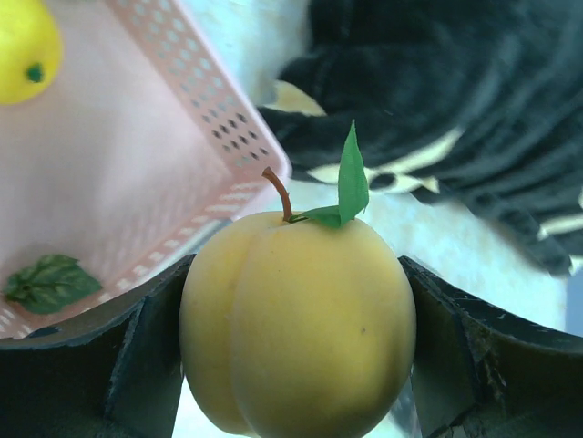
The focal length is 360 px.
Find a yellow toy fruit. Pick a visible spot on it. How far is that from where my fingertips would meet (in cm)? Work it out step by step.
Where the fingertips would meet: at (298, 265), depth ≈ 14.9 cm
Yellow toy fruit: at (298, 310), depth ≈ 8.8 cm
Forward = object depth - fingertip depth = 8.8 - 14.9 = -6.1 cm
Right of the fingertips ≈ 0.0 cm
Down from the fingertips ≈ 0.3 cm
Straight-line distance = √(forward² + right² + down²) = √((-6.1)² + 0.0² + 0.3²) = 6.1 cm
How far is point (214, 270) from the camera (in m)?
0.101
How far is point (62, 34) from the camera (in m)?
0.260
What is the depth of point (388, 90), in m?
0.271
